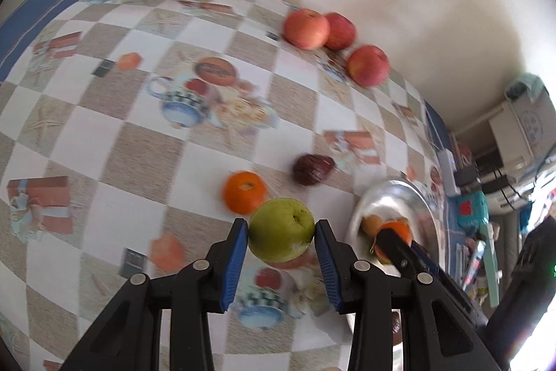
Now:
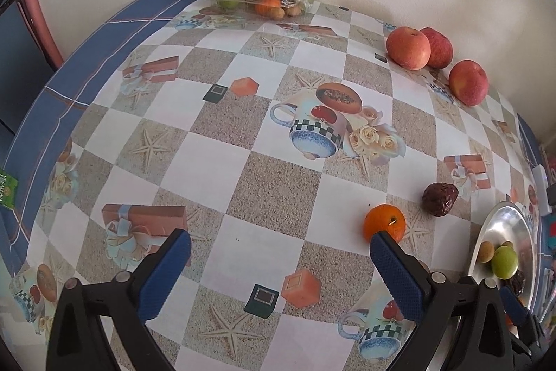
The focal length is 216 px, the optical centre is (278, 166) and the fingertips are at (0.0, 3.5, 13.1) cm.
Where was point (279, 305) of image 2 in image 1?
[148, 268]
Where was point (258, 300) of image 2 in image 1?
[130, 263]
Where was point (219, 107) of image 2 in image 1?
[104, 81]
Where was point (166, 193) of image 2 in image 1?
[54, 165]
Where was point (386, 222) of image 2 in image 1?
[242, 188]
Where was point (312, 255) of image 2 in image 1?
[175, 220]
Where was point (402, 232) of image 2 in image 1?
[260, 198]
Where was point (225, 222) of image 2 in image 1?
[99, 190]
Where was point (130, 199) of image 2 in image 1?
[27, 173]
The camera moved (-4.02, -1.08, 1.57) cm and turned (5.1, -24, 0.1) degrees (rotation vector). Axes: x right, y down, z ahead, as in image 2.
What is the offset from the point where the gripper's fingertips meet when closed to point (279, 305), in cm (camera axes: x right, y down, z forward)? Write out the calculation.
Same point in image 1: (148, 268)
Lens distortion: too large to triangulate
Depth by eye ≈ 14.0 cm
Right of the camera ≈ 0.1 cm
Down from the camera ≈ 10.5 cm
From the fingertips = (right, down, depth) − fingertips = (0.1, 10.5, 14.0) − (0.0, 3.5, 13.1) = (0.1, 7.0, 0.9) cm
Between the fingers? no
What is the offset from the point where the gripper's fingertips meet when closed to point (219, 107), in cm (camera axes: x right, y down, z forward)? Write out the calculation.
Same point in image 1: (104, 81)
Lens distortion: too large to triangulate
Depth by eye ≈ 21.0 cm
Right of the camera ≈ -6.1 cm
Down from the camera ≈ -6.1 cm
From the fingertips = (right, down, depth) − fingertips = (-6.1, -6.1, 21.0) − (0.0, 3.5, 13.1) = (-6.1, -9.6, 7.9) cm
Between the fingers? no
